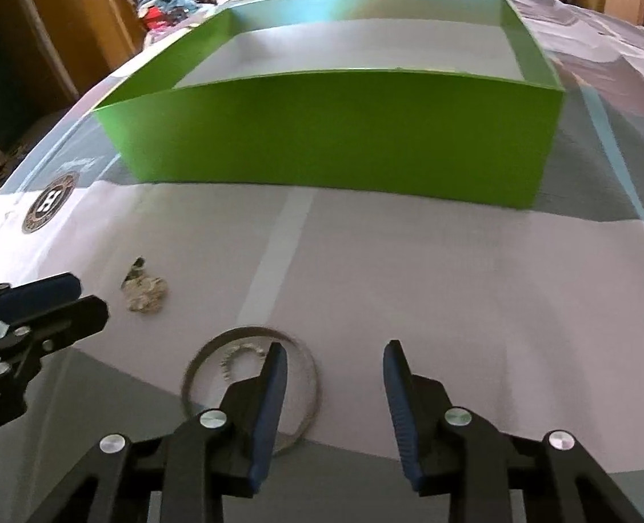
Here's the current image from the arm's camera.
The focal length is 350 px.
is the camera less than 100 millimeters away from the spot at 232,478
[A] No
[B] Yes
[B]
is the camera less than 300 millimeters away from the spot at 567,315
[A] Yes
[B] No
[A]
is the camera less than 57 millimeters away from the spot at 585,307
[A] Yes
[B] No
[B]
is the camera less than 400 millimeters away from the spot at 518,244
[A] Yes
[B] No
[A]
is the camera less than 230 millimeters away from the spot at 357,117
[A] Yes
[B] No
[A]
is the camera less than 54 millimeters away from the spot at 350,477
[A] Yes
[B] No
[B]
